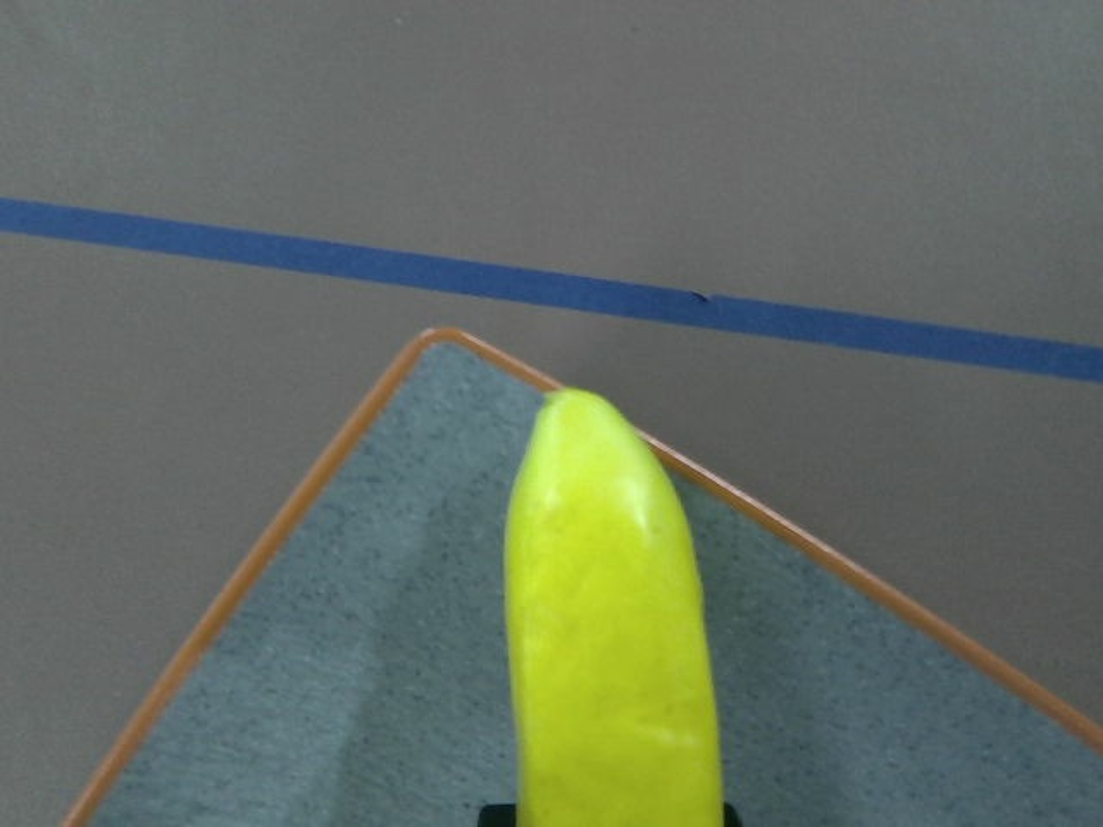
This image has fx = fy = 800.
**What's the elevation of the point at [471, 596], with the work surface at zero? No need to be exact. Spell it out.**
Five centimetres

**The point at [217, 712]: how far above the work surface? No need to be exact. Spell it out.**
Six centimetres

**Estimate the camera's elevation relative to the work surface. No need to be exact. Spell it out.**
Twenty-three centimetres

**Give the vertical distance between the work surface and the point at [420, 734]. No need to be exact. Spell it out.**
Four centimetres

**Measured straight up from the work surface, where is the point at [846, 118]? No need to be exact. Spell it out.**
Zero centimetres

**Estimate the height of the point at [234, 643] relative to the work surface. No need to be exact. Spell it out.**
Six centimetres

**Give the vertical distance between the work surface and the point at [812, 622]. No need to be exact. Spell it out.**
Five centimetres

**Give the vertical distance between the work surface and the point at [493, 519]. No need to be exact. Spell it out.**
Five centimetres

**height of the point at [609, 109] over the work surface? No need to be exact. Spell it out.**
Zero centimetres

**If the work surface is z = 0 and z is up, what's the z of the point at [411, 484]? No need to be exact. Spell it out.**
Six centimetres

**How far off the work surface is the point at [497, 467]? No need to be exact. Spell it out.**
Six centimetres

